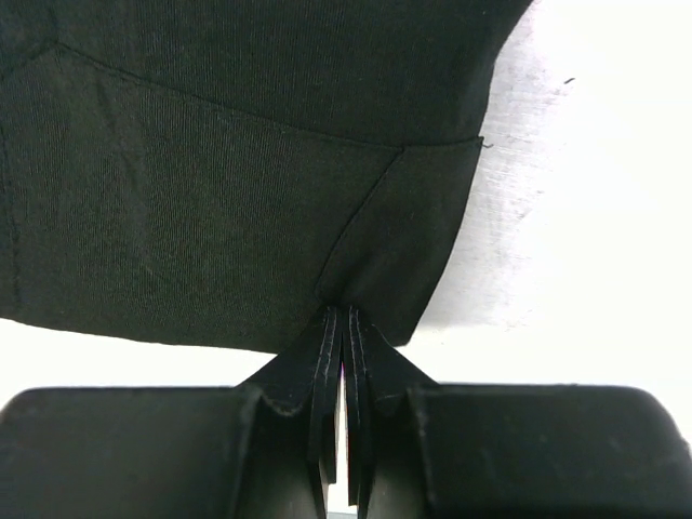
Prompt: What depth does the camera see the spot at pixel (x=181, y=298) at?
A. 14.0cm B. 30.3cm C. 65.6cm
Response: A

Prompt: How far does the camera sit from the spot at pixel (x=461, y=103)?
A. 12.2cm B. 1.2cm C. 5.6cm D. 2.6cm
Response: A

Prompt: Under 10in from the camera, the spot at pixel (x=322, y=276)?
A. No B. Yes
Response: B

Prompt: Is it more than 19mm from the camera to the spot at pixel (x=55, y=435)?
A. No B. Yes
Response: B

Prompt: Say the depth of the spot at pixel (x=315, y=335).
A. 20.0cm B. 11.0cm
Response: B

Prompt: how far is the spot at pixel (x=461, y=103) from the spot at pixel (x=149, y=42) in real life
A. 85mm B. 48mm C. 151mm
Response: A

